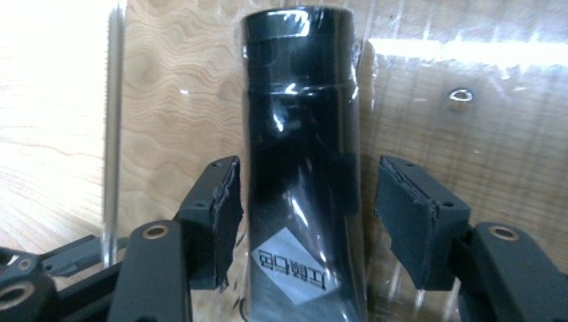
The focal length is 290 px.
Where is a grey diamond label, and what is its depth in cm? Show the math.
Position in the image: (284, 260)
Edge pixels: (267, 242), (319, 295)
Span in pixels = √((319 - 267)² + (295 - 242)²) = 74 px
Physical span ≈ 2.2 cm
Depth = focal length × physical span / span in pixels = 290 × 2.2 / 74 = 8.6 cm
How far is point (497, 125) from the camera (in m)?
0.097
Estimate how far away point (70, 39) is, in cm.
18.6
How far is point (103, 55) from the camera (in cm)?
17.5
